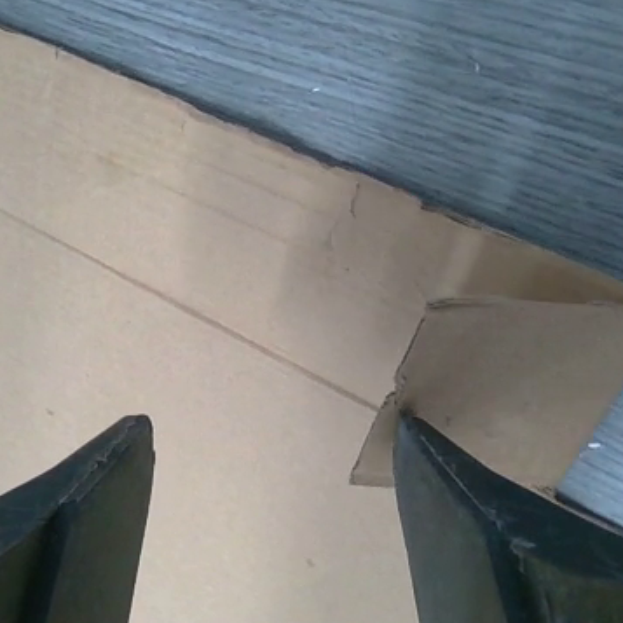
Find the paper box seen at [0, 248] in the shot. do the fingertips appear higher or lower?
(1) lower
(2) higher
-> 1
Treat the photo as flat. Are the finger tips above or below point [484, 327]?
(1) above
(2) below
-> 2
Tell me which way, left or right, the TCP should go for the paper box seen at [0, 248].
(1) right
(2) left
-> 2
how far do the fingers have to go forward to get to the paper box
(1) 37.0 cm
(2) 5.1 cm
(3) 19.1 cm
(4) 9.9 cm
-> 4
